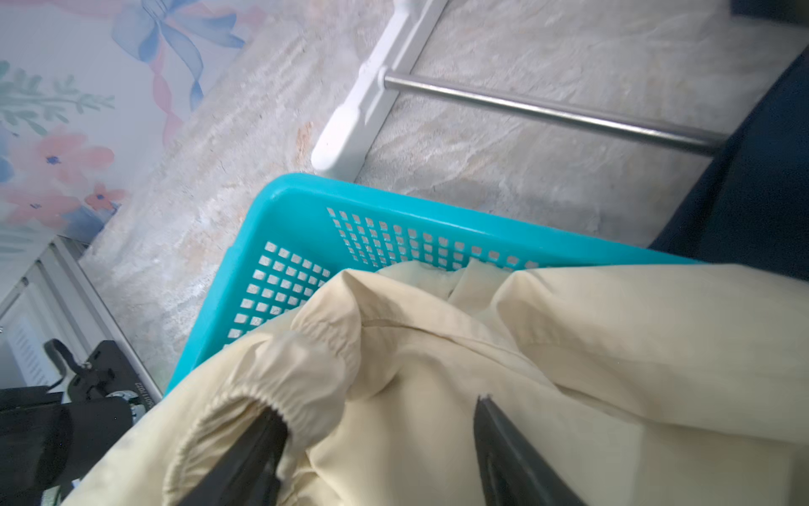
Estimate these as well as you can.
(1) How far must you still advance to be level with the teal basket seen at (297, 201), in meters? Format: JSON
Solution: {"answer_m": 0.139}
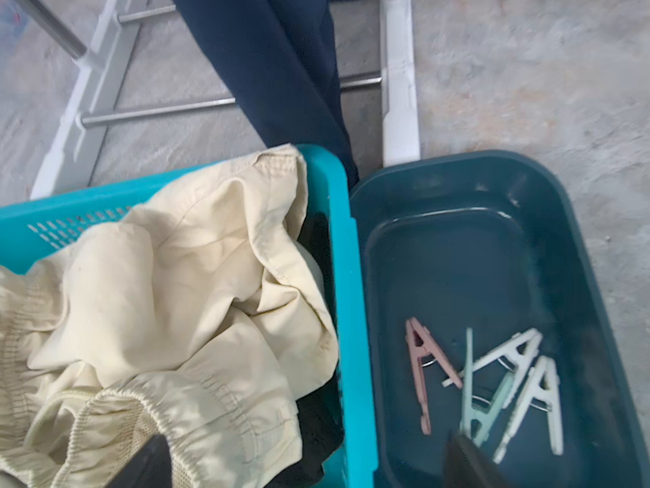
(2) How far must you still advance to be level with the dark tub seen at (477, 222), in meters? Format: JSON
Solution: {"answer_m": 0.251}
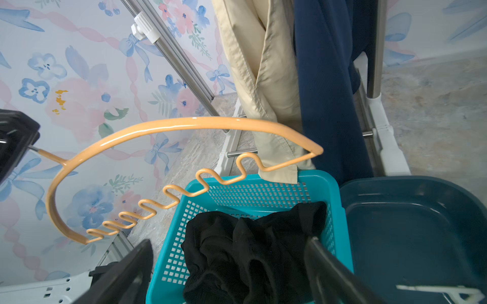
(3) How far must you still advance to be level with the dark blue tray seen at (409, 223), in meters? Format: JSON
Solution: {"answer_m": 0.140}
